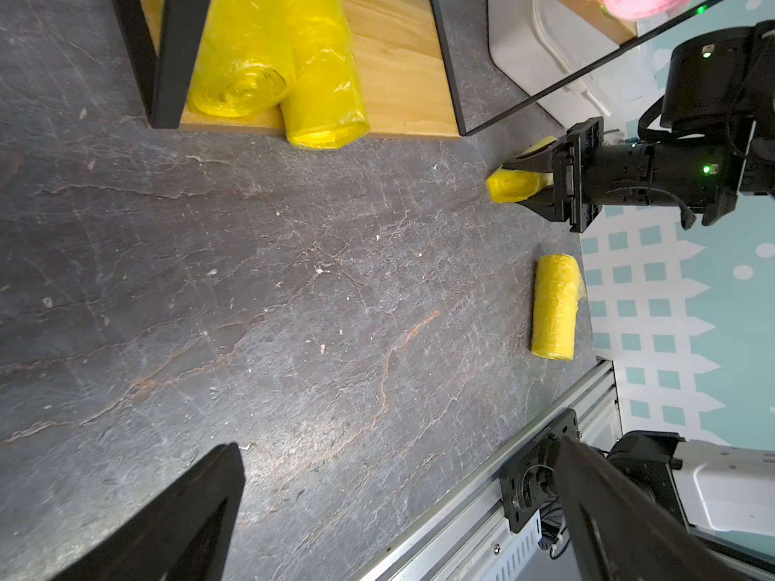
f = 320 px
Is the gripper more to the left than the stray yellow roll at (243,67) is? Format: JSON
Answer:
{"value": false}
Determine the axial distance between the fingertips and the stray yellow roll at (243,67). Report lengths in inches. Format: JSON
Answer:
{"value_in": 5.0}
